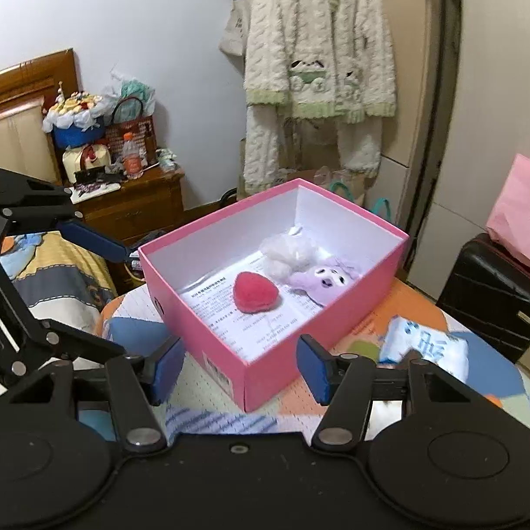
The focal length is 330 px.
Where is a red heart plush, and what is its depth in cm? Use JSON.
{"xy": [256, 293], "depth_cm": 41.9}
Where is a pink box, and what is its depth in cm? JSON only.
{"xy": [191, 254], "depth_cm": 43.5}
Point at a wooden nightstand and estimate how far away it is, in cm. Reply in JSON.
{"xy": [145, 204], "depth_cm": 116.3}
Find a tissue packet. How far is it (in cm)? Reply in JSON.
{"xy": [440, 348], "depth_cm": 35.5}
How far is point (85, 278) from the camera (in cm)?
91.9
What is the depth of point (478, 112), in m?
0.684
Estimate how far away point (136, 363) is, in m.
0.102
